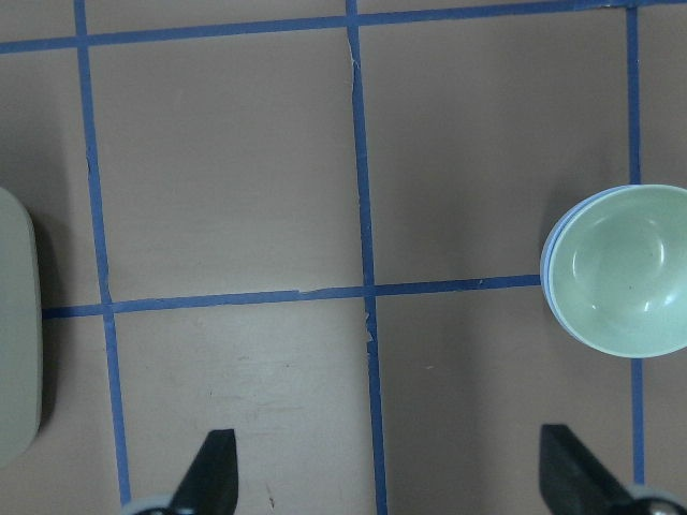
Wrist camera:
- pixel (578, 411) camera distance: 18 inches.
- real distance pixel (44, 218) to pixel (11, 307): 3 inches.
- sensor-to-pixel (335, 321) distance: 18 inches.
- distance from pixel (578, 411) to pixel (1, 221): 21 inches.
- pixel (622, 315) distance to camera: 17 inches.
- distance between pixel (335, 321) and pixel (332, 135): 7 inches.
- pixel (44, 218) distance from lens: 18 inches.
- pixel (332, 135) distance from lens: 17 inches.
